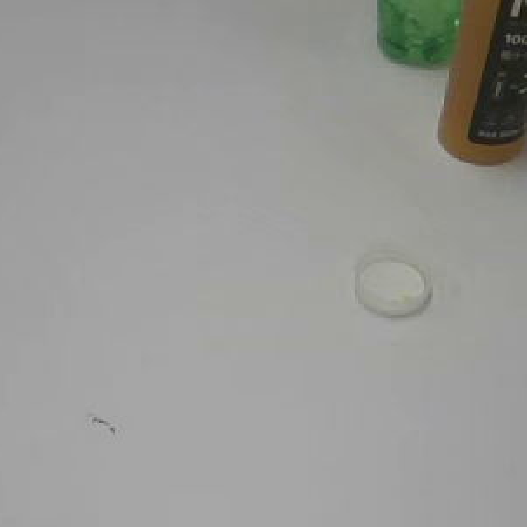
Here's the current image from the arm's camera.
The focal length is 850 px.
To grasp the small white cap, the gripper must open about 40mm.
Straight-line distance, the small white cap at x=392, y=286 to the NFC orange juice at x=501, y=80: 123mm.
